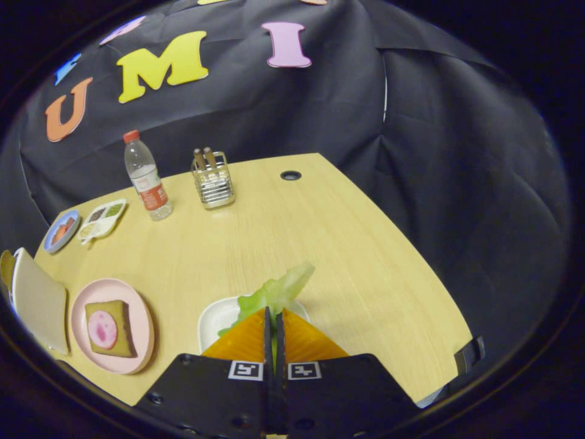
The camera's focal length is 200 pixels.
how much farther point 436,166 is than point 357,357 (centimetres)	45.4
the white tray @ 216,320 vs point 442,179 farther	point 442,179
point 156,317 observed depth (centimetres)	20.6
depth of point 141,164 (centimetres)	29.3
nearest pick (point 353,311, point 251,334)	point 251,334
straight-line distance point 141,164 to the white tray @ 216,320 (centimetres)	35.7
